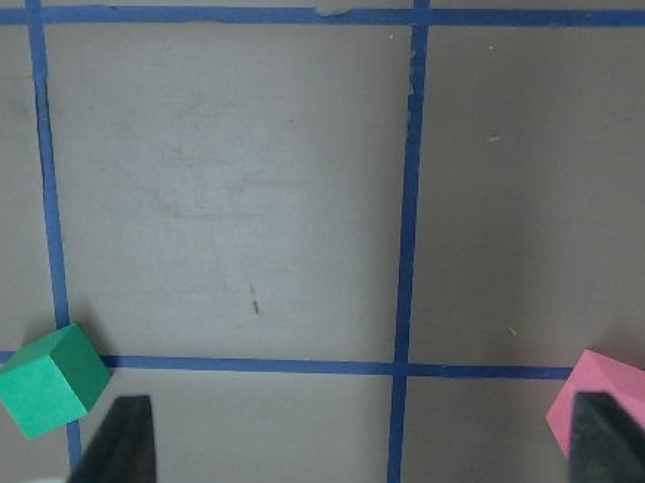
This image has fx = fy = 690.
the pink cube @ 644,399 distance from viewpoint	0.430 metres
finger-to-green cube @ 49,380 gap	0.342 metres
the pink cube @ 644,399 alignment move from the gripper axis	right: 0.189 metres, down: 0.116 metres
